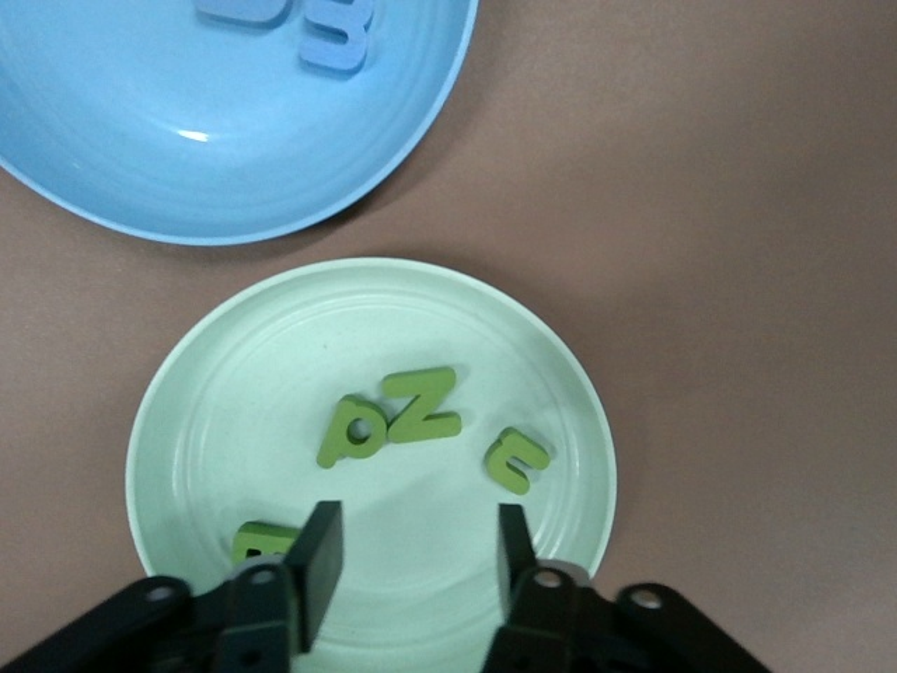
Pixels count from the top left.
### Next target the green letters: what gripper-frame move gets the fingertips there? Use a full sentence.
Relative to the gripper's fingertips, the green letters are positioned 0.9 centimeters left, 2.6 centimeters up and 6.5 centimeters forward.

